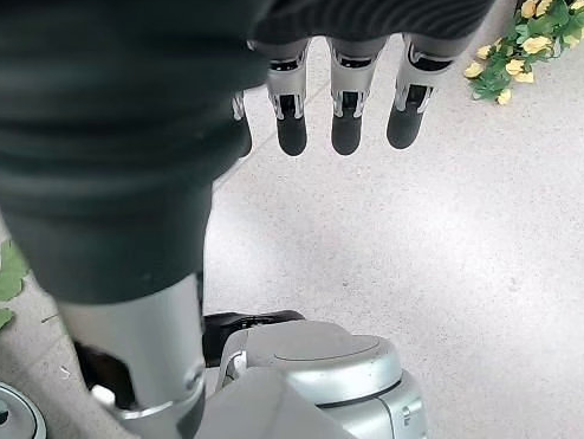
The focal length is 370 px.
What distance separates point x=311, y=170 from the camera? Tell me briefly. Estimated at 592 millimeters.
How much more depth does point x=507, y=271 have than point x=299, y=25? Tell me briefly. 462 millimeters behind.
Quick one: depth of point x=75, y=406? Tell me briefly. Approximately 523 millimeters.
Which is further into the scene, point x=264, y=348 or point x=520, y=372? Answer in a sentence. Point x=520, y=372 is the more distant one.
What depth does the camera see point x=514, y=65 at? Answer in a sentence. That's 558 millimeters.
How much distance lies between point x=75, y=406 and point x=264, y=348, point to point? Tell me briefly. Best guess: 437 millimeters.
